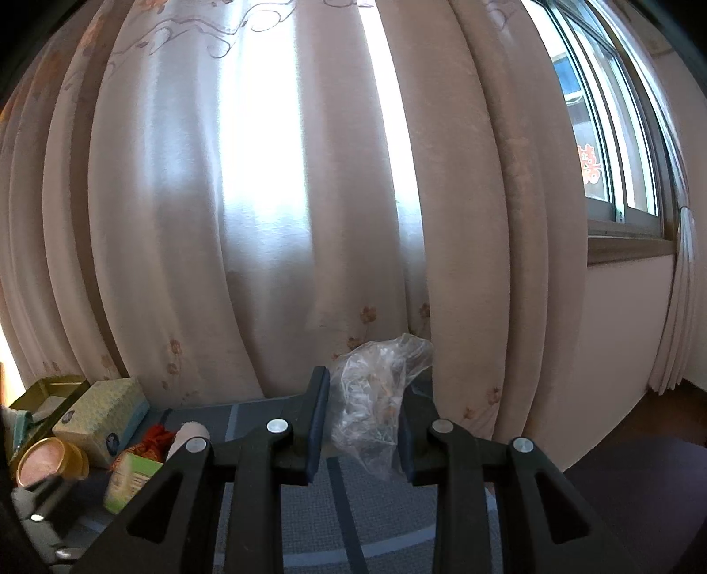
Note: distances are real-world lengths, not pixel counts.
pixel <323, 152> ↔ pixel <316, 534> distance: 326 millimetres
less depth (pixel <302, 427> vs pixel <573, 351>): pixel <302, 427>
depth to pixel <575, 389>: 393 millimetres
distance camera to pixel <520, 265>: 173 millimetres
